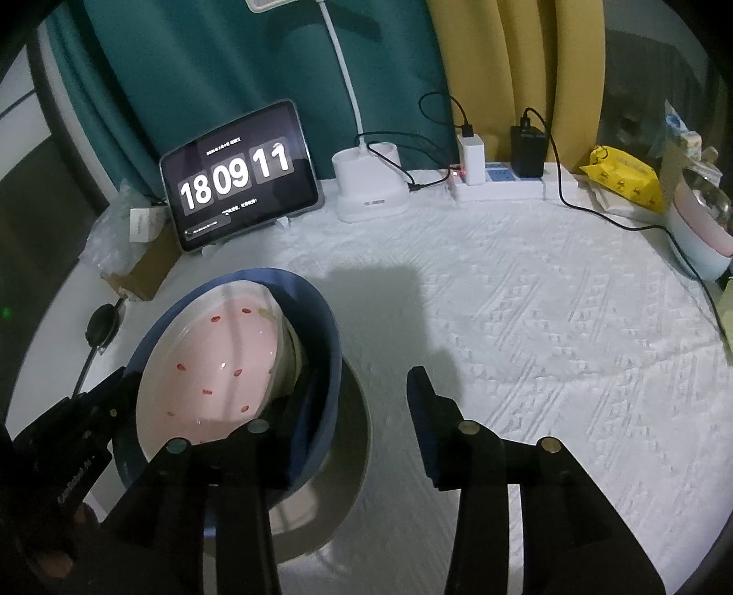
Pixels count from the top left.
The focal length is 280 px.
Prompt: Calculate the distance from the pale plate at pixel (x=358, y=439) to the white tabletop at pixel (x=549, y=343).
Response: 17 cm

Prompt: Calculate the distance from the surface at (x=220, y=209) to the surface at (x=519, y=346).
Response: 42 cm

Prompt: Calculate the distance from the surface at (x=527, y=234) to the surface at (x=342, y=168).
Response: 25 cm

